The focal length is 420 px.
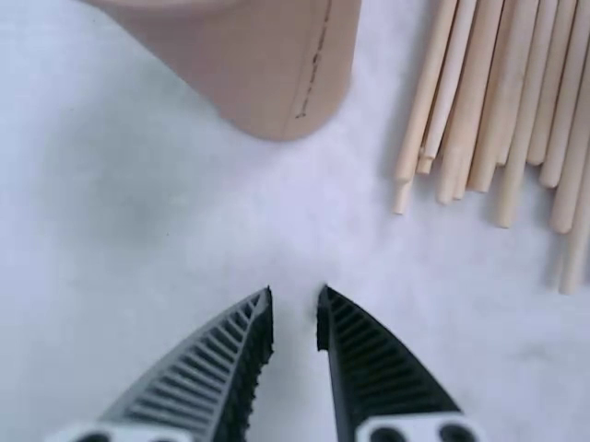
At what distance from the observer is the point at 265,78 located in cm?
10.6

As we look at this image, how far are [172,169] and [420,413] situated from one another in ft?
0.41

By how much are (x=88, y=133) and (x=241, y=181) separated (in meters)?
0.07

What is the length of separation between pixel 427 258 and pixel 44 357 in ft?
0.49

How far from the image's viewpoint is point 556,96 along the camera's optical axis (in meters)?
0.14

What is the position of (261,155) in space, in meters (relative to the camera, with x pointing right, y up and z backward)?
(-0.013, 0.025, -0.159)

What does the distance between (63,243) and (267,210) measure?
85 mm

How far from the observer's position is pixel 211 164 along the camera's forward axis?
0.16 m

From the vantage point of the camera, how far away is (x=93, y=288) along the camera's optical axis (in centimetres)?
16.2

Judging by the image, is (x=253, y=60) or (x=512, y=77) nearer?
(x=253, y=60)

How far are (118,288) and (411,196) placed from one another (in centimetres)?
11.5

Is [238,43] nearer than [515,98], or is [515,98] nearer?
[238,43]

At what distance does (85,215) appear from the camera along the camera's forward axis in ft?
0.55

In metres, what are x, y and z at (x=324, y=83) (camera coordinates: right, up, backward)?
(0.008, 0.041, -0.123)

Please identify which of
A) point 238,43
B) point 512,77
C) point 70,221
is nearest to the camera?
point 238,43

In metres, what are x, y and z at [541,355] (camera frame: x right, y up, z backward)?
(0.078, -0.043, -0.132)

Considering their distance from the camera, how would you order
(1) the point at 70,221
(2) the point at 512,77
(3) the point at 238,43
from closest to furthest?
(3) the point at 238,43 < (2) the point at 512,77 < (1) the point at 70,221

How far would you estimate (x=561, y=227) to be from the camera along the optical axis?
13.2 cm

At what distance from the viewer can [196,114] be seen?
16.7 cm

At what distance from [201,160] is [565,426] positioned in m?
0.15

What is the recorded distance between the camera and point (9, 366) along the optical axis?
0.534 feet

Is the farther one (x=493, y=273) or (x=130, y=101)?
(x=130, y=101)

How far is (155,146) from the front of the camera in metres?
0.17
